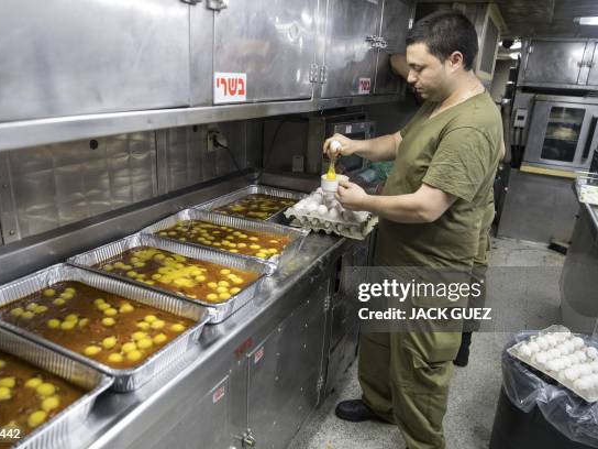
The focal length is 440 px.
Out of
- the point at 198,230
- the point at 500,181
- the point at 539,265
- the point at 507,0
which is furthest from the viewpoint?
the point at 500,181

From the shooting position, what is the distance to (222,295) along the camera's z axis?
1492mm

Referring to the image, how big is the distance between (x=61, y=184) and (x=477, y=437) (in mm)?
2229

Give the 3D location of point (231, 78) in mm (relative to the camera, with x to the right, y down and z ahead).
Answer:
(-236, -506, 1538)

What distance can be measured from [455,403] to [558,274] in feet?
8.04

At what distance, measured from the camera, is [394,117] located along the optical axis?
12.2 ft

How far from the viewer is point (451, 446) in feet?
7.16

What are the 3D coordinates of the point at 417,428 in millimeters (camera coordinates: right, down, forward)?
(515, 891, 1959)

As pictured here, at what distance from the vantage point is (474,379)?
270 centimetres

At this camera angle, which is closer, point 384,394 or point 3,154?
point 3,154

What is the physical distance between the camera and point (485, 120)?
162cm

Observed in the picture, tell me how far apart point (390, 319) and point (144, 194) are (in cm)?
125

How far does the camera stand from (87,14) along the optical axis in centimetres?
101

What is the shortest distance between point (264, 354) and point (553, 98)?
15.0ft

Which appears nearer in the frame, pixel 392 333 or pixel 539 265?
pixel 392 333

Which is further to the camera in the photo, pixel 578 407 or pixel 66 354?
pixel 578 407

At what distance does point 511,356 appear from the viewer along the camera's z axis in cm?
188

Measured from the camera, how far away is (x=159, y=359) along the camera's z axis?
1085mm

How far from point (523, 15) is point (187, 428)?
12.4ft

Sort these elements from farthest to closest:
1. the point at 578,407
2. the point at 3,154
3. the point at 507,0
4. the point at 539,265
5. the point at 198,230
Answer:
the point at 539,265, the point at 507,0, the point at 198,230, the point at 578,407, the point at 3,154

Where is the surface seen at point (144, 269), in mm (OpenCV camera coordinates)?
(-577, 166, 1642)

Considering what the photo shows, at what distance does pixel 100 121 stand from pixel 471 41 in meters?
1.30

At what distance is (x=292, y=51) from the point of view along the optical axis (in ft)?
6.14
